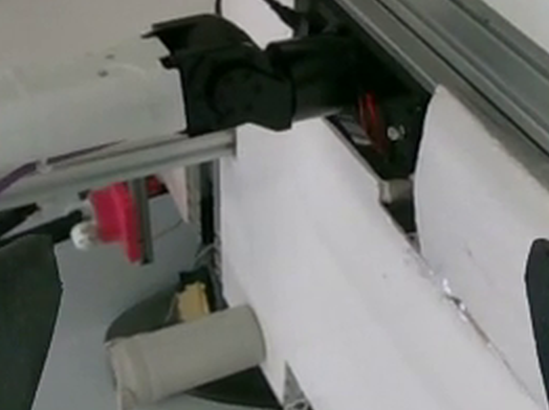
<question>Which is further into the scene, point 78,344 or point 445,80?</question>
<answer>point 78,344</answer>
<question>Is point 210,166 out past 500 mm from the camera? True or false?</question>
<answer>true</answer>
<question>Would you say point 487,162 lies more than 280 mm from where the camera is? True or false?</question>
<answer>true</answer>
